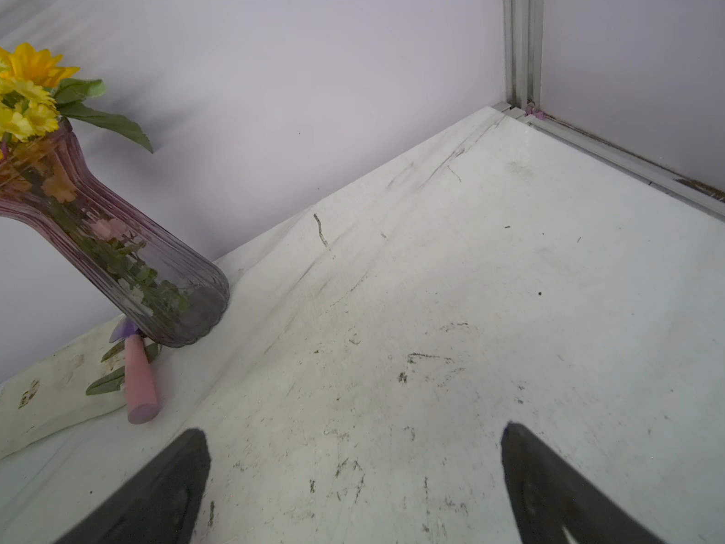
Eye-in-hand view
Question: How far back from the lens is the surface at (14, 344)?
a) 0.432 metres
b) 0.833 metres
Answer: a) 0.432 metres

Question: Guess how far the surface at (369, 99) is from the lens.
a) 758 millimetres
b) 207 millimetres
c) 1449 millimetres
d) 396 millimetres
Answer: d) 396 millimetres

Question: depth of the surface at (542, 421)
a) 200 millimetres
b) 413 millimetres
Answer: a) 200 millimetres

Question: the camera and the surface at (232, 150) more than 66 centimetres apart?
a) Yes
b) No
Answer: b) No

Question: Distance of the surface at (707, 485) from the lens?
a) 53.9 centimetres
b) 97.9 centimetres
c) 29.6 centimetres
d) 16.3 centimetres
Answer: d) 16.3 centimetres

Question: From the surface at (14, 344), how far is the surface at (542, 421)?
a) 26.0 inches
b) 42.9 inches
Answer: a) 26.0 inches

